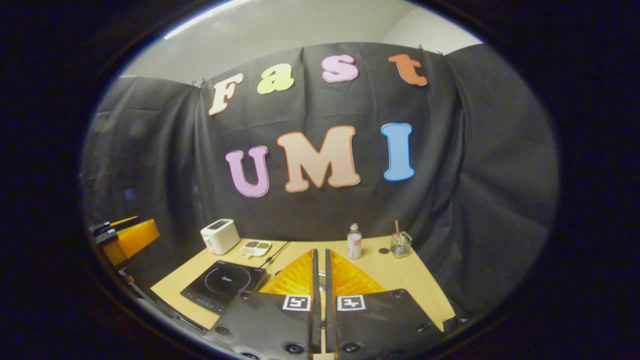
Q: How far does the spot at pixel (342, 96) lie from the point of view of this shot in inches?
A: 27.8 inches
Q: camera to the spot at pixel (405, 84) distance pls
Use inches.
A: 25.6 inches
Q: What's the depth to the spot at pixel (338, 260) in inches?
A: 4.6 inches
